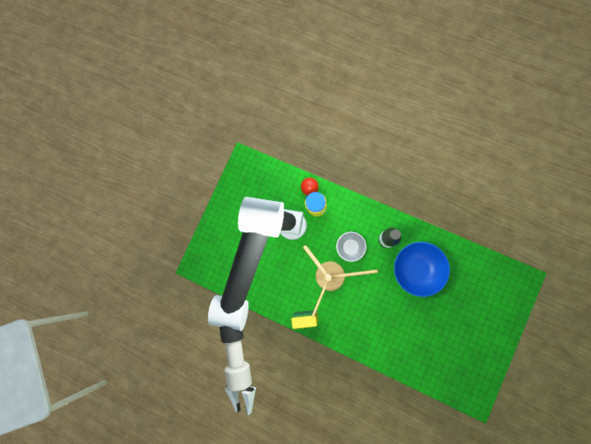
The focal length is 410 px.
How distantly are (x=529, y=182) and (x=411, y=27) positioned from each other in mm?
1044

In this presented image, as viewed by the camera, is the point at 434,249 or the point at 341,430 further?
the point at 341,430

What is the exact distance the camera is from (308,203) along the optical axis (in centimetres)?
140.1

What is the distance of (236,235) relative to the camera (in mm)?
1525

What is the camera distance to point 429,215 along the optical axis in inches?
84.01

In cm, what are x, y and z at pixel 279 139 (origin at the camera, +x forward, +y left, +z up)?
(226.3, 9.0, 45.5)

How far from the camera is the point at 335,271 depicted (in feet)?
4.788

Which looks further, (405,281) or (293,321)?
(405,281)

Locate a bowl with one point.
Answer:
[421, 269]

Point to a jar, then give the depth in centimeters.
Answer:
[315, 203], 139.8 centimeters

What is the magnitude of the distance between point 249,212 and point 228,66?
5.639ft

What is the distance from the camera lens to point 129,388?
2.189 m

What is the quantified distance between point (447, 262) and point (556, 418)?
1235 mm

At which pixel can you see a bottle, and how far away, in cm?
(389, 238), 128.0 cm

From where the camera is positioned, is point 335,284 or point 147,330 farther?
point 147,330

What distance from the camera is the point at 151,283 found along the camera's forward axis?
2243mm

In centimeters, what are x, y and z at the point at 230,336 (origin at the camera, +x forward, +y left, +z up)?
(105.4, 16.5, -29.1)

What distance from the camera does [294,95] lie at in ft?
7.488

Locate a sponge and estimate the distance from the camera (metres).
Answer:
[304,319], 1.192 metres

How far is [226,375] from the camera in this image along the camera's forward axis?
3.514 ft

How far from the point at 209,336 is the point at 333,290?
100.0 centimetres
